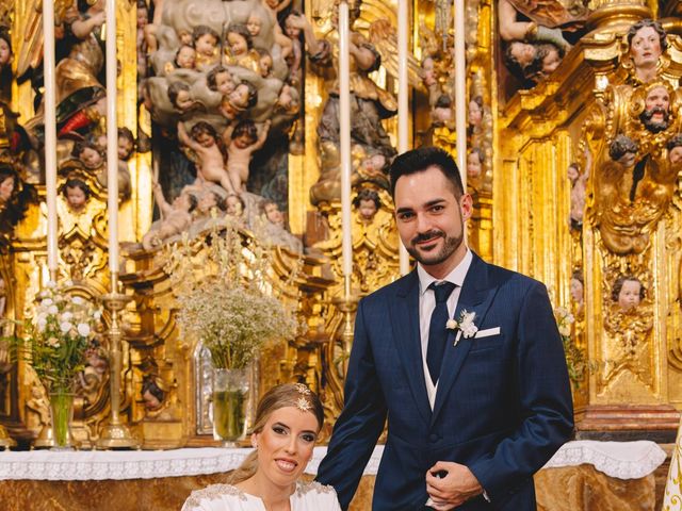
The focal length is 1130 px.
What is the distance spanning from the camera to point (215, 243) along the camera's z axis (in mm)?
5801

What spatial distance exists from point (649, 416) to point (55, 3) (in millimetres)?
4217

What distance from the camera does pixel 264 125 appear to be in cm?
678

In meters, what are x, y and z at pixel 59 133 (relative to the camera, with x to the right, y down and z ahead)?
(-1.69, -0.73, 6.78)

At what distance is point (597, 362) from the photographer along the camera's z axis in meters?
5.49

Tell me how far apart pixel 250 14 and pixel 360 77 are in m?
0.77

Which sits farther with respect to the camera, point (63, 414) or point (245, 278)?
point (245, 278)

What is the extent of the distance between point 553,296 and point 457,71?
162cm

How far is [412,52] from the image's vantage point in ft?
23.4

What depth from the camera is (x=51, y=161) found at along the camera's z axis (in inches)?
210

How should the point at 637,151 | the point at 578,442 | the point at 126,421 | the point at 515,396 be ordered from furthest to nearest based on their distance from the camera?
1. the point at 126,421
2. the point at 637,151
3. the point at 578,442
4. the point at 515,396

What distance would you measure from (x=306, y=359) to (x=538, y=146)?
184 centimetres

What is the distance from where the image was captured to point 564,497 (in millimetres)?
4434

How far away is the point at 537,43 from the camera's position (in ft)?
21.7

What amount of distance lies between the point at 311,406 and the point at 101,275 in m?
3.89

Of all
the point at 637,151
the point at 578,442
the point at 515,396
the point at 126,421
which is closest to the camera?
the point at 515,396

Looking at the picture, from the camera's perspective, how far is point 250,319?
4.98m

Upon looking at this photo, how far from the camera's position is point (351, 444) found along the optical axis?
3.04 meters

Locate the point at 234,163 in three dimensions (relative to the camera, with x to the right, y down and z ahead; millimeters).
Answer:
(-638, -554, 6781)

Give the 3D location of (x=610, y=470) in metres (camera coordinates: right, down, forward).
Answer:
(1.04, 0.83, 4.38)

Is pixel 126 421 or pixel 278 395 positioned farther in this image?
pixel 126 421

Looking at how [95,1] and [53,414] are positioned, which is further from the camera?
[95,1]

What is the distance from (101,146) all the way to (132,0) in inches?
39.5
